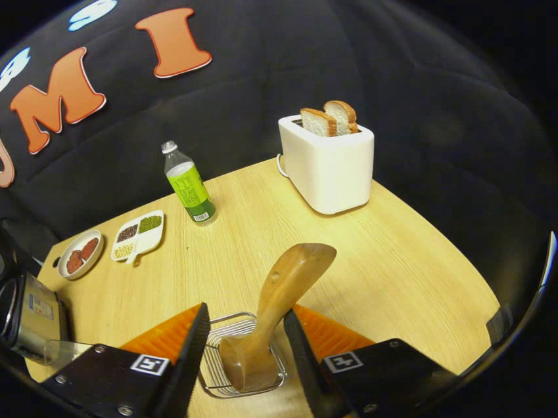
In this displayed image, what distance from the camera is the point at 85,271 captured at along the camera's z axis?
1.144 ft

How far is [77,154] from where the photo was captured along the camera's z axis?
396 millimetres

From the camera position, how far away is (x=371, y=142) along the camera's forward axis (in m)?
0.302

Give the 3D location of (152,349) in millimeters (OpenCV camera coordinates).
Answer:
(-59, 81, 69)

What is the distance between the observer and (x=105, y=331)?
0.224m

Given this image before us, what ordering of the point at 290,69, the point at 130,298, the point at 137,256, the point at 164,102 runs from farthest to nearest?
the point at 290,69 > the point at 164,102 > the point at 137,256 > the point at 130,298

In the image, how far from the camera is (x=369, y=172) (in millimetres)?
341

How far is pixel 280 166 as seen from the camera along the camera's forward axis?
59.2 cm

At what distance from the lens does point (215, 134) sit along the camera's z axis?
560 mm

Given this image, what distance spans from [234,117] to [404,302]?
62.1 centimetres

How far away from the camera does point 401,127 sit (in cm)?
56.5

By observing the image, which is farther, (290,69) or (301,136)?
(290,69)

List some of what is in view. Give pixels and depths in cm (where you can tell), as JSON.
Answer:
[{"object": "wooden table", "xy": [399, 269], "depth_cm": 26.9}, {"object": "small plate", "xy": [79, 252], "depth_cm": 40.4}, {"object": "green bottle", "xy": [187, 187], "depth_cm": 37.5}, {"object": "cooker", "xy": [25, 316]}, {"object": "white toaster", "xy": [326, 161], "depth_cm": 30.7}, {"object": "wire chopstick holder", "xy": [215, 361]}]

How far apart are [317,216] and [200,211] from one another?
234 mm

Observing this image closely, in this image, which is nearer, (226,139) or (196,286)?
(196,286)

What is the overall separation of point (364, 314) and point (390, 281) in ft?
0.222

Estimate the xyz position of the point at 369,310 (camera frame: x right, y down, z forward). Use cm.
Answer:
(12.4, 14.7, 23.0)

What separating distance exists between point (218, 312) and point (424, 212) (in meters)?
0.731
